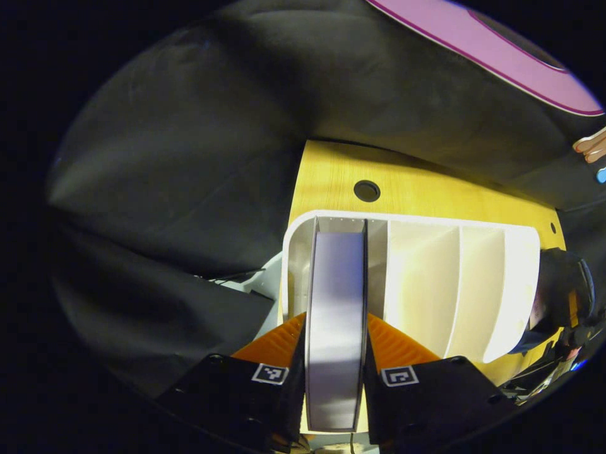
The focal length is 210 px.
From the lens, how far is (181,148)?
0.238m

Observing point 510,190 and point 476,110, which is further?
point 510,190

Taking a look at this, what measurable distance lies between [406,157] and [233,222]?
471mm

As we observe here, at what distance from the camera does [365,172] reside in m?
0.420

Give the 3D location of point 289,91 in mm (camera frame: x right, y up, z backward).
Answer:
(-32, 224, -235)

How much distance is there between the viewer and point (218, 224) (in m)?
0.451

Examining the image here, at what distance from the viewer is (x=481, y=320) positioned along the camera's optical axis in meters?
0.161

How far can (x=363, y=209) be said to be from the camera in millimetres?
392

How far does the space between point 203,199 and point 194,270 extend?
0.254 meters

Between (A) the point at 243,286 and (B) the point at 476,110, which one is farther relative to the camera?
(A) the point at 243,286

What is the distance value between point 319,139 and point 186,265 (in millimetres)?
470

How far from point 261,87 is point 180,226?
0.310m

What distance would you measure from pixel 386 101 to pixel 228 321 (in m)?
0.799

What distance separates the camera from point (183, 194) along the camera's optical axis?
0.307 meters

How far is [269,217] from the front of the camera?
2.065 ft

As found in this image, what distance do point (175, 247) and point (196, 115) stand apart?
0.297 metres

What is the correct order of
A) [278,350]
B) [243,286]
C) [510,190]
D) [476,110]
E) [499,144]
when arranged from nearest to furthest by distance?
[278,350] < [476,110] < [499,144] < [510,190] < [243,286]

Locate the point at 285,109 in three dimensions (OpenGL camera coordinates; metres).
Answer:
(-0.041, 0.225, -0.290)

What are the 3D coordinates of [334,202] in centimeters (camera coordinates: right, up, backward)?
(6.2, 5.6, -40.0)

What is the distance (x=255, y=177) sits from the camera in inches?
16.87

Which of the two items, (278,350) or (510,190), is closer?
(278,350)

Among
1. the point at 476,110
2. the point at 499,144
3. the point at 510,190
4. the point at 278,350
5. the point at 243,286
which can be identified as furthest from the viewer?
the point at 243,286

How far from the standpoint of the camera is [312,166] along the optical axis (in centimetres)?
43.4
